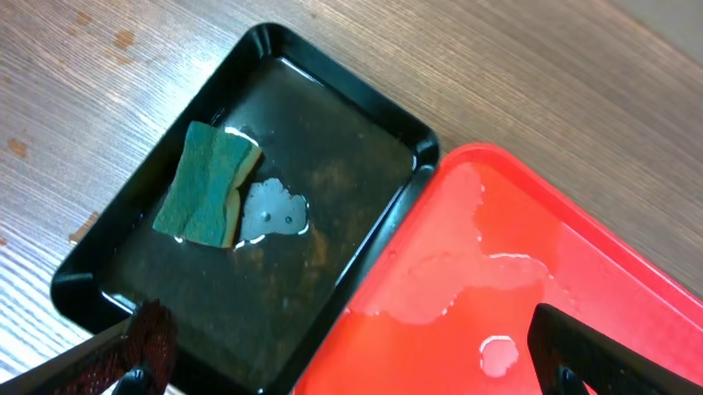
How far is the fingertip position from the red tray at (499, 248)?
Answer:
It measures 27.5 cm.
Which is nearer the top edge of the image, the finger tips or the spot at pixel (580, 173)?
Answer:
The spot at pixel (580, 173) is closer to the top edge than the finger tips.
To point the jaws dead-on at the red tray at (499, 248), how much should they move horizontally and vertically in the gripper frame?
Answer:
Shift 13.8 cm right and 11.6 cm down.
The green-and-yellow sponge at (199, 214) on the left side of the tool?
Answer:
Yes.
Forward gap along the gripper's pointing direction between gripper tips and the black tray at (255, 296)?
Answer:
Roughly 16.2 cm.
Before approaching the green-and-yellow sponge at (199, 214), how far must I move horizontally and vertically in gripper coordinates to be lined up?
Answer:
It's 11.8 cm left and 6.1 cm down.
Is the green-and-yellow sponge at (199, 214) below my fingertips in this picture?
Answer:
No.
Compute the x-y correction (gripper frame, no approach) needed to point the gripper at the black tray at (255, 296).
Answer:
Go 8.1 cm left and 13.5 cm down.
